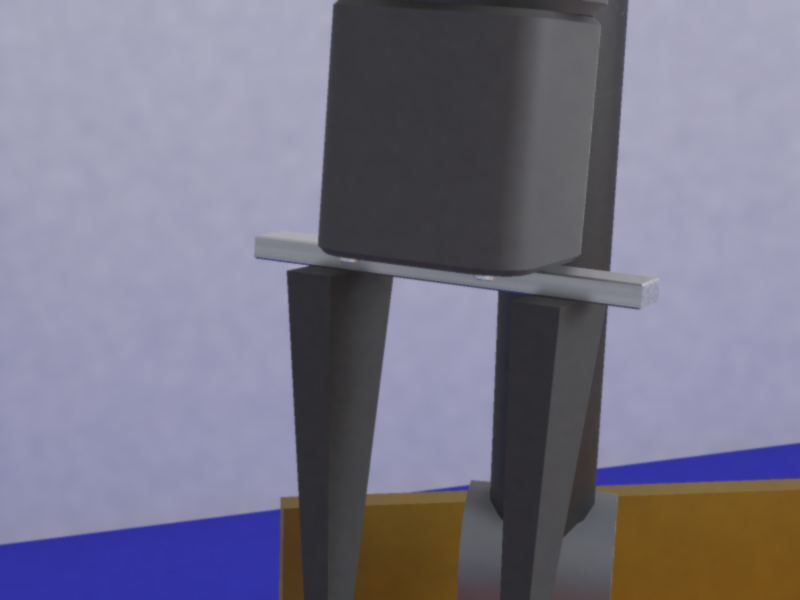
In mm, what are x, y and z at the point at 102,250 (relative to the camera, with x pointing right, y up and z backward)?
(-582, 97, -3211)

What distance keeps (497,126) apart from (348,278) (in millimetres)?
62

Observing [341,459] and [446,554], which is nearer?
[341,459]

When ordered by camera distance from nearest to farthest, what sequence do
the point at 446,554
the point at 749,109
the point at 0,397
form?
the point at 446,554 < the point at 0,397 < the point at 749,109

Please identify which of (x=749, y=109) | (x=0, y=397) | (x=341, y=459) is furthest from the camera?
(x=749, y=109)

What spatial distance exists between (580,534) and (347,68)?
59.3 centimetres

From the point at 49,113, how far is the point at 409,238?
2827 millimetres

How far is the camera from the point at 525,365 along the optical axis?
1.244 feet

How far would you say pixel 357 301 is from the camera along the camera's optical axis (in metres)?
0.411

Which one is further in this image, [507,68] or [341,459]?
[341,459]

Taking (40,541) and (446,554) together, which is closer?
(446,554)

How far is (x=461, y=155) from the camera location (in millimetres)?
367

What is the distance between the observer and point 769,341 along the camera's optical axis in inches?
153.75

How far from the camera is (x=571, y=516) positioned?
0.927 m

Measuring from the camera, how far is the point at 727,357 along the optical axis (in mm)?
3869

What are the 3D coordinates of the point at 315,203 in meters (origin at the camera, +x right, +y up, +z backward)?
(-0.173, 0.197, -3.360)

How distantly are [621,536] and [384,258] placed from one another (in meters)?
0.794

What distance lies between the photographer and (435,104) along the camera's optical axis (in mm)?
369

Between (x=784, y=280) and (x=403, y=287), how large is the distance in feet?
3.215

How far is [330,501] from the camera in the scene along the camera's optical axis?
1.351ft

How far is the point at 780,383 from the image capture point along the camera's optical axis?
395.1 cm

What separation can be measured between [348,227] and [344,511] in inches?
3.20

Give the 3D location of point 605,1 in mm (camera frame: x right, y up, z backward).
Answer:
(48, 70, -383)
